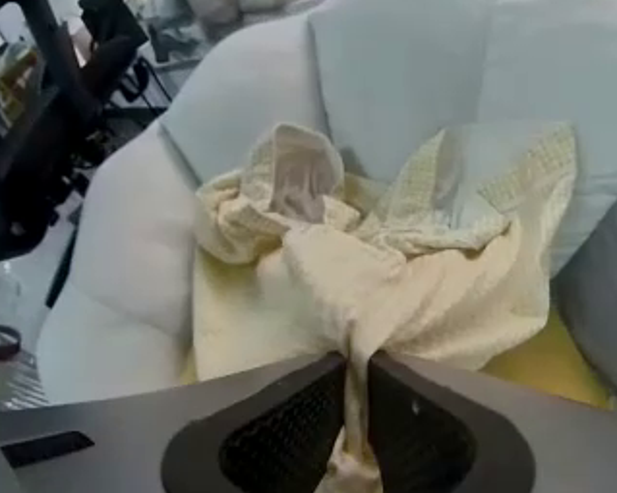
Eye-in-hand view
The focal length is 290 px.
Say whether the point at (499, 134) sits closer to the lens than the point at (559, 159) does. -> No
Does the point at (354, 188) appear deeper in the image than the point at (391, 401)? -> Yes
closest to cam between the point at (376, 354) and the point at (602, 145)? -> The point at (376, 354)
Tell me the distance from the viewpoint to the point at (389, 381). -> 9.0 cm
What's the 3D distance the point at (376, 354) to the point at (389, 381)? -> 1.3 cm
